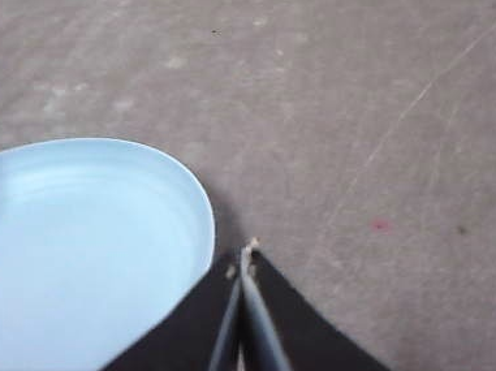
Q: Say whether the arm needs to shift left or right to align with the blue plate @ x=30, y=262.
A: Left.
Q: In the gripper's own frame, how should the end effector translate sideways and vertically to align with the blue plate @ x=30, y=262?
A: 109 mm to the left / 92 mm down.
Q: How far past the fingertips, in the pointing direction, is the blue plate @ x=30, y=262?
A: Approx. 149 mm.
